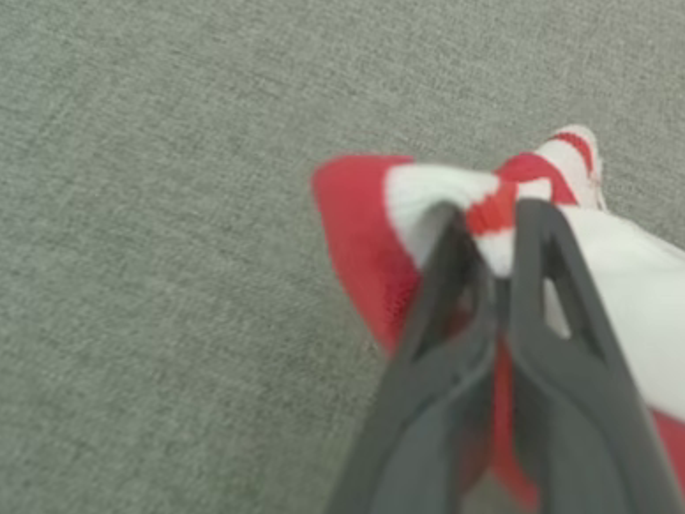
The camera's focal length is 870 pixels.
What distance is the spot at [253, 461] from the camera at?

The depth is 14.3cm.

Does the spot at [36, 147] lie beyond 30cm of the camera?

no

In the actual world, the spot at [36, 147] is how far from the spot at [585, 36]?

I get 14.0cm.

